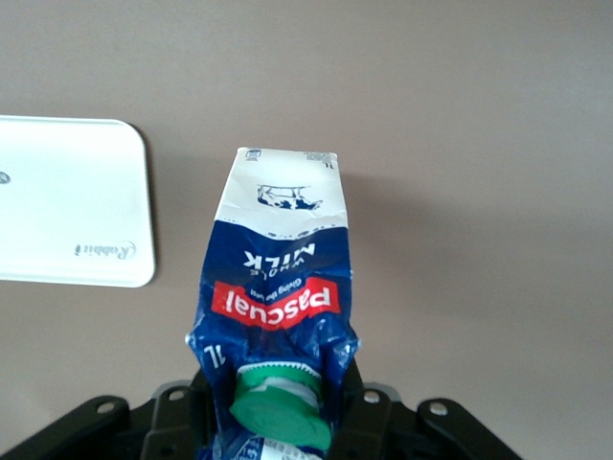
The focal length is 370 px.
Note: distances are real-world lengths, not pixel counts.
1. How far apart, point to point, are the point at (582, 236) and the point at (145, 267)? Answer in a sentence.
The distance is about 56.7cm.
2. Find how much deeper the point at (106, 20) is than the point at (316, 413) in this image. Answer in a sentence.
The point at (106, 20) is farther by 29.1cm.
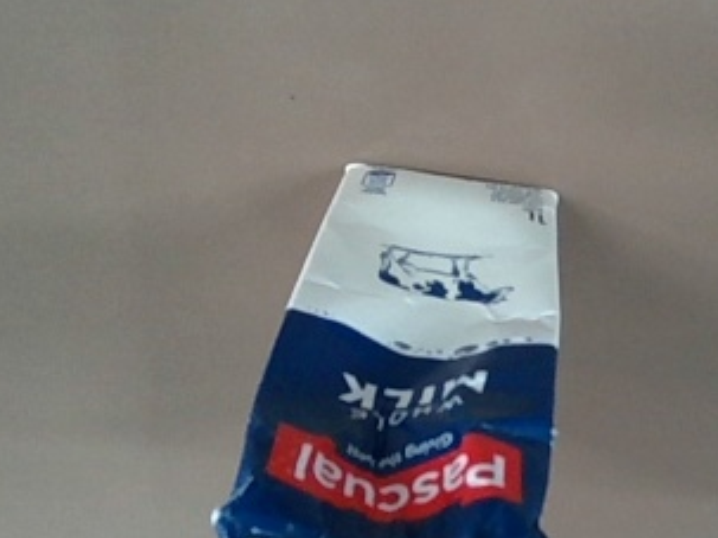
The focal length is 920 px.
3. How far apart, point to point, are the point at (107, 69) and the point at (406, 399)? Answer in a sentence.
The distance is about 17.6cm.
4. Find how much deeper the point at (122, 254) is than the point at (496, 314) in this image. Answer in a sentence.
The point at (122, 254) is farther by 11.1cm.
